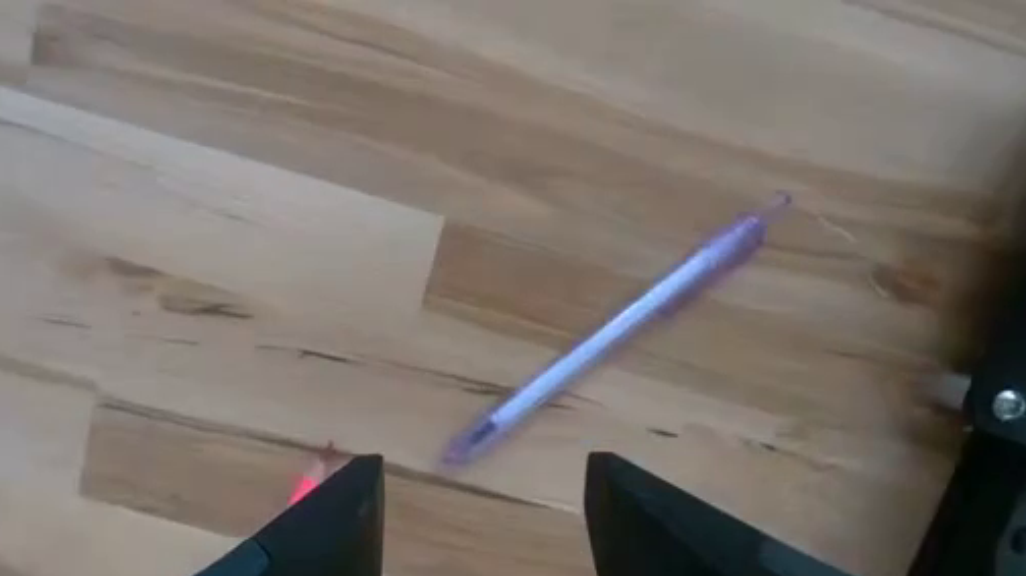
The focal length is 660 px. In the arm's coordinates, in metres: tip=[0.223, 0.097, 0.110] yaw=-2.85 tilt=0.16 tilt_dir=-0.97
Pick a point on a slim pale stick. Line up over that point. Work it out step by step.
Slim pale stick: pixel (621, 330)
Going straight down, the gripper lands at: (479, 346)
Offset right in the image ≈ 0.050 m
Offset up in the image ≈ 0.005 m
Image right, in the arm's axes = (cos(yaw), sin(yaw)) = (cos(-2.85), sin(-2.85)) = (-0.958, -0.287)
Image up, in the arm's axes = (-sin(yaw), cos(yaw)) = (0.287, -0.958)
Move = offset right × image right + offset up × image up = 0.050 × (-0.958, -0.287) + 0.005 × (0.287, -0.958) = (-0.046, -0.019) m
New position = tip + move = (0.223, 0.097) + (-0.046, -0.019) = (0.177, 0.078) m
Length of the move = √((-0.046)² + (-0.019)²) = 0.050 m
Lined up before moving (within 0.02 m)? 0.050 ≥ 0.02, so no
